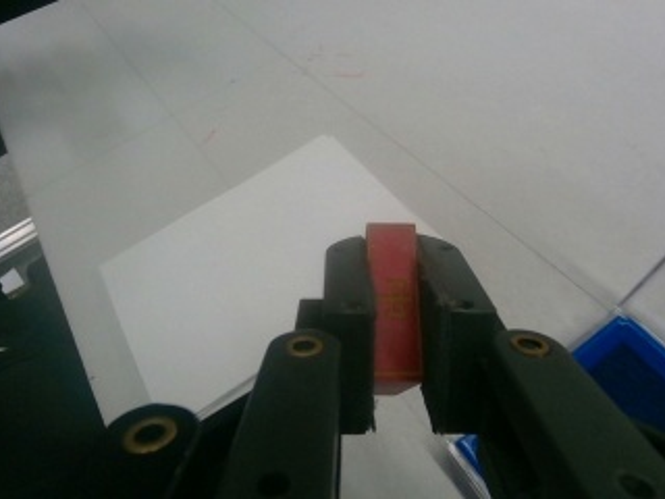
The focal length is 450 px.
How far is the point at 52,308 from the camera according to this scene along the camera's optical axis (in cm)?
31.3

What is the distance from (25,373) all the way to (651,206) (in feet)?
1.150

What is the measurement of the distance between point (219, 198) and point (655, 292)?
0.221 metres

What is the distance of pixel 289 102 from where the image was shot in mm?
300

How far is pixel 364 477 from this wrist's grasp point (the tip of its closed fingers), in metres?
0.098

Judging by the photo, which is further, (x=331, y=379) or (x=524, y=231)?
(x=524, y=231)

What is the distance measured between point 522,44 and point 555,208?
13.9 cm

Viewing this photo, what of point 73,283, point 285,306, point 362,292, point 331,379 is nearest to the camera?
point 331,379

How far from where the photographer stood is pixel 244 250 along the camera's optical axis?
237 mm

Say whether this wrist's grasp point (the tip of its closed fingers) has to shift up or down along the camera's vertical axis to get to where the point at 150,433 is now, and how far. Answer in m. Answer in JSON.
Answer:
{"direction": "down", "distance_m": 0.018}

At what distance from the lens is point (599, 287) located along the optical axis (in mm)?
193

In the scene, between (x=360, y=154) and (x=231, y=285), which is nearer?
(x=231, y=285)

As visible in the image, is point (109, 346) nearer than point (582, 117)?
Yes

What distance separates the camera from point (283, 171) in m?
0.264

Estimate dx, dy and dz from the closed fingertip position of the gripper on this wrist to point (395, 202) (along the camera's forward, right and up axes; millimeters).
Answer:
(126, 21, 31)

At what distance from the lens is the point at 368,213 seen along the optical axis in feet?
0.777

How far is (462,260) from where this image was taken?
0.094 meters

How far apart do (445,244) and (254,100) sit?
23.8 cm

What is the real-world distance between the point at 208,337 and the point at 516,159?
18.3 cm

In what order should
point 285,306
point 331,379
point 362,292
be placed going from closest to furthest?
point 331,379
point 362,292
point 285,306

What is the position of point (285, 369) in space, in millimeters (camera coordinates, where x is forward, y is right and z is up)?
(66, -7, -17)

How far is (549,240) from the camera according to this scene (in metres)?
0.210

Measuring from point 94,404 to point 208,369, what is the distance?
8.5cm

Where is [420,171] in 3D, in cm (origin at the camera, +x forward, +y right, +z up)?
(24.7, 4.9, 4.3)

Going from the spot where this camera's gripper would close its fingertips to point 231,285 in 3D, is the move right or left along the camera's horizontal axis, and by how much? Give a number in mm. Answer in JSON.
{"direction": "left", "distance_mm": 63}

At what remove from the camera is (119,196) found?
10.97 inches

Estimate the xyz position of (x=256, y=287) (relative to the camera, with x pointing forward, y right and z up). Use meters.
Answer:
(0.223, -0.037, -0.019)
